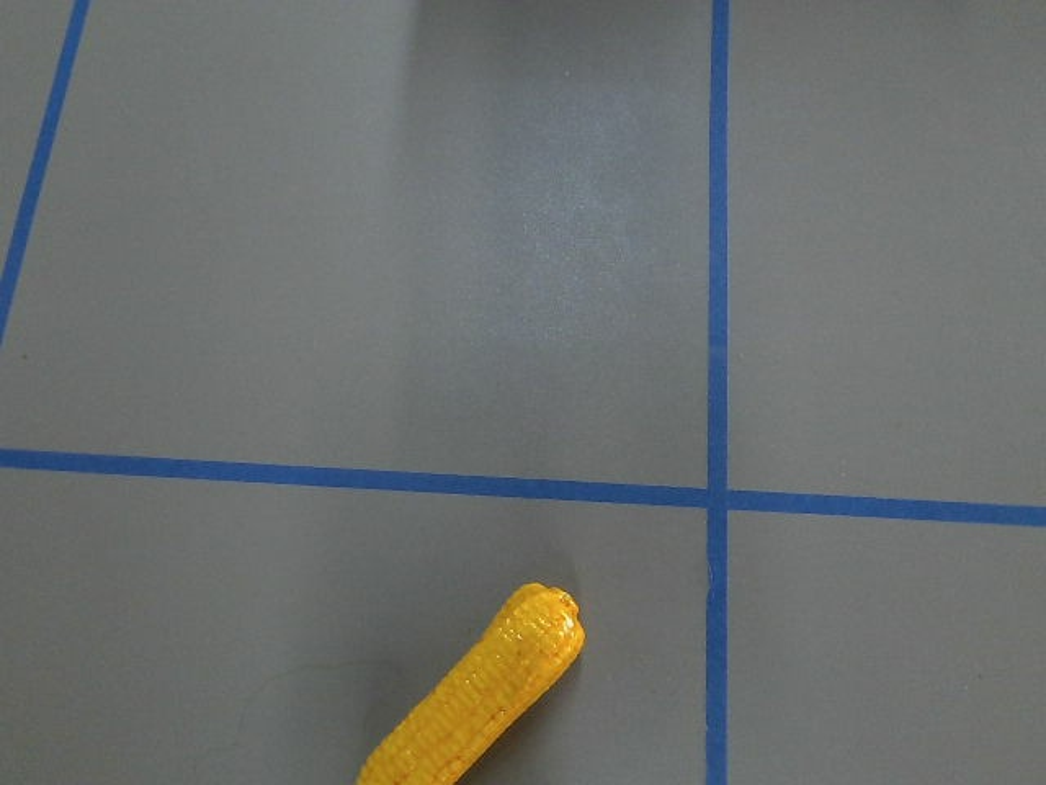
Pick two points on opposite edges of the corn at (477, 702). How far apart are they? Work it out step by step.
True size ≈ 3.5 cm
Endpoints: (446, 674), (506, 728)
Size in the image = √((506 - 446)² + (728 - 674)²) = 81 px
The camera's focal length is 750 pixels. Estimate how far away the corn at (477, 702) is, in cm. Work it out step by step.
Distance = focal length · true size / size in the image = 750 · 3.5 / 81 = 32.4 cm
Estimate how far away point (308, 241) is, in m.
0.43
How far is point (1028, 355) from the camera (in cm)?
39.7
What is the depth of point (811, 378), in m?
0.40
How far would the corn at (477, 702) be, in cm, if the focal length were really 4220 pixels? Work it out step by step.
Distance = focal length · true size / size in the image = 4220 · 3.5 / 81 = 182.3 cm
